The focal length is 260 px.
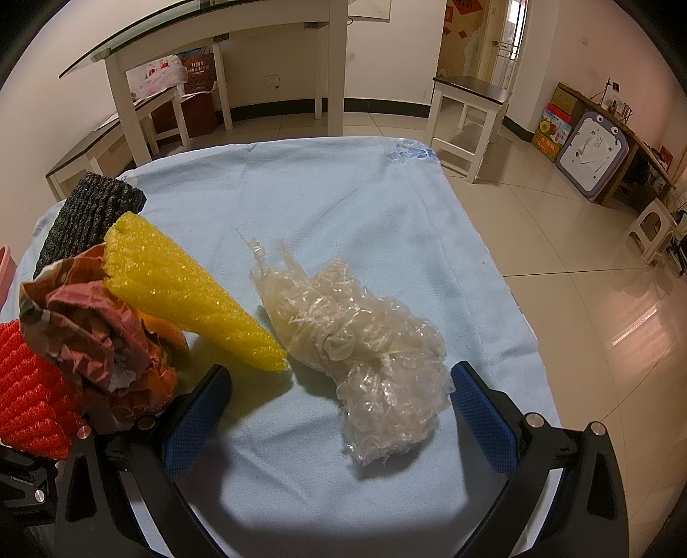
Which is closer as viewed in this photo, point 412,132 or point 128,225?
point 128,225

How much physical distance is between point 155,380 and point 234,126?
6.073 ft

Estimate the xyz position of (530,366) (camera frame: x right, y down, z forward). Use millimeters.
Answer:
(99, 40, 110)

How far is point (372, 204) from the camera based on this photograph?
0.182 meters

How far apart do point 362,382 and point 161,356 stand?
7.4 centimetres

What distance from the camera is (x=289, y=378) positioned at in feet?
0.376

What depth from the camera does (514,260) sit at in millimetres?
837

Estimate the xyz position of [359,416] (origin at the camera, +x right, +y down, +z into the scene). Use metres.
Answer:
(0.006, 0.042, 0.081)

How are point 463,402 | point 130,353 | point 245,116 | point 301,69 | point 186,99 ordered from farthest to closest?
point 245,116 → point 301,69 → point 186,99 → point 463,402 → point 130,353

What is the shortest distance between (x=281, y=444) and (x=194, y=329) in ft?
0.200

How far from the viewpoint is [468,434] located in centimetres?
9.8

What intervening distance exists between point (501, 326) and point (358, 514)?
115 millimetres

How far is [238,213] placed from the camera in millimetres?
180

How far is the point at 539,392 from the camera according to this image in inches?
4.02

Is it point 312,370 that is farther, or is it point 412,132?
point 412,132

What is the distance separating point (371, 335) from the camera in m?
0.085

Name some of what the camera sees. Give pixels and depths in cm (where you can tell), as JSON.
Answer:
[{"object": "yellow foam net", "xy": [185, 292]}, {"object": "clear plastic bag", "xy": [361, 344]}, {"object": "blue tablecloth", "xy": [344, 206], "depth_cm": 18.2}]

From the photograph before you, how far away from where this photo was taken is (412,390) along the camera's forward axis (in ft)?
0.262
